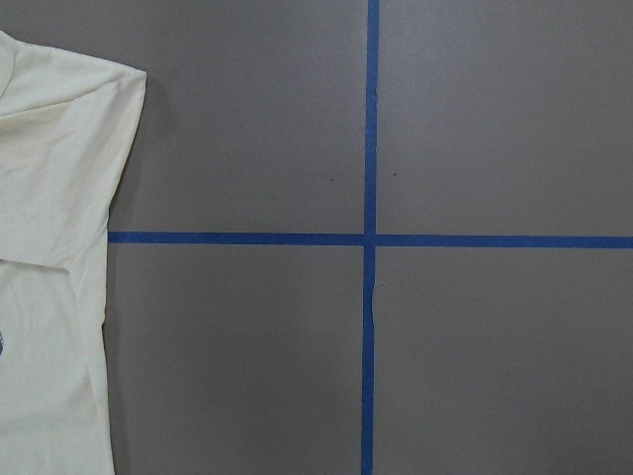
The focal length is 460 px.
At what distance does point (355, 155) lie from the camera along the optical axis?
1.296 feet

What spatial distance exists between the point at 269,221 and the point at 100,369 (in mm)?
187

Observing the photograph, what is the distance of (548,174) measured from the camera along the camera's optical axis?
388mm

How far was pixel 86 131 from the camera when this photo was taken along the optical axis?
403 mm

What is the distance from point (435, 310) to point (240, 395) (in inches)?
7.00

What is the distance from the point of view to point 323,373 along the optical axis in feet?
1.253

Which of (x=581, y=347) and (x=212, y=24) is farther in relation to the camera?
(x=212, y=24)

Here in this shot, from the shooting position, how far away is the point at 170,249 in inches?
15.57

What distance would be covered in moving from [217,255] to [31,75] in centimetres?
23.9

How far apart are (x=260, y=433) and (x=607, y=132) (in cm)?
38.8

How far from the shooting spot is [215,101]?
1.326 ft

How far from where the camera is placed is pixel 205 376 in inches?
15.16

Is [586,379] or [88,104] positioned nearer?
[586,379]

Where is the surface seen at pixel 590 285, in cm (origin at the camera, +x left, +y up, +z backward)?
(-22.8, -4.1, -38.1)

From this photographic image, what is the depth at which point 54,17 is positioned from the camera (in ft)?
1.368

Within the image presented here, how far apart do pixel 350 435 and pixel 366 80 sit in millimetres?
302

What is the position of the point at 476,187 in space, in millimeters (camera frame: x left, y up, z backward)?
(-135, 41, -389)

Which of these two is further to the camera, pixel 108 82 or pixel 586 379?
pixel 108 82

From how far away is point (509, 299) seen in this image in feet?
1.253

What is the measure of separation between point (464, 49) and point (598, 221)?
18.6 centimetres

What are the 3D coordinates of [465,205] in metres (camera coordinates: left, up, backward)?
(-0.125, 0.026, -0.389)
